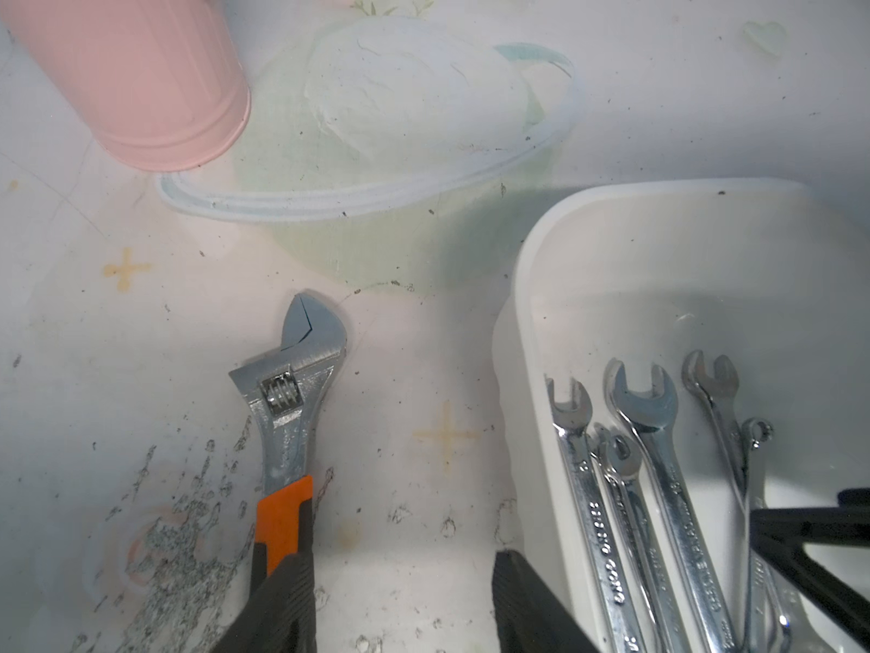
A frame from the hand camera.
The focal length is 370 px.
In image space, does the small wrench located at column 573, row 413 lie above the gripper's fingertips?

Yes.

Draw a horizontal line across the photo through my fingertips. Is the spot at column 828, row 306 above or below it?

Above.

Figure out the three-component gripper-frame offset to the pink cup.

Left: 11.4 cm, up: 12.1 cm, forward: 13.3 cm.

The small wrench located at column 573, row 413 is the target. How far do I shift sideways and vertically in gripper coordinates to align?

Right: 8.7 cm, down: 2.2 cm.

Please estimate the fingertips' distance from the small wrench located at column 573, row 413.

12.6 cm.

